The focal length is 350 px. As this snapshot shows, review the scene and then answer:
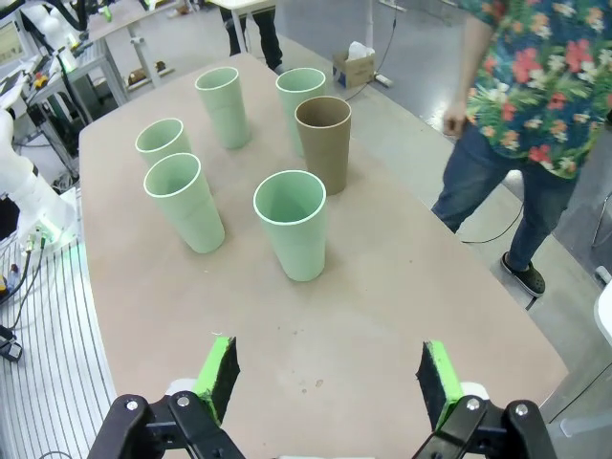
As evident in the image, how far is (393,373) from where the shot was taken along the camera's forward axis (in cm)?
42.8

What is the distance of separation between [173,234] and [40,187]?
52.2 centimetres

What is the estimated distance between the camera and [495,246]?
155.6 centimetres

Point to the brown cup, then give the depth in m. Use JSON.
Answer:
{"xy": [324, 142], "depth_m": 0.503}

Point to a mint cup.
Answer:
[289,223]

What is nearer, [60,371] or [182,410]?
[182,410]

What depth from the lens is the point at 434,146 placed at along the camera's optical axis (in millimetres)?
1992

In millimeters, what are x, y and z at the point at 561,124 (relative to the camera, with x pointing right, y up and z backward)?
(571, 260, -581)

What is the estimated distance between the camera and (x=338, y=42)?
2.911 m

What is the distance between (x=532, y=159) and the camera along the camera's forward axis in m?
0.714

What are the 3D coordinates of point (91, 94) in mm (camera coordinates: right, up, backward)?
(-1823, 1252, -2326)

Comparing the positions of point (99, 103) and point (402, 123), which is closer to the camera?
point (402, 123)

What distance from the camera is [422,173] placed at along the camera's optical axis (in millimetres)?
1877

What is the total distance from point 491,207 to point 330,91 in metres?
1.486

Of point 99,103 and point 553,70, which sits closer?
point 553,70

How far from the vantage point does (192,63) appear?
3.120 m

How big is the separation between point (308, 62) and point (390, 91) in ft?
2.686

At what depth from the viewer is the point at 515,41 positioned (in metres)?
0.530

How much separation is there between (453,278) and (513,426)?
0.458 metres
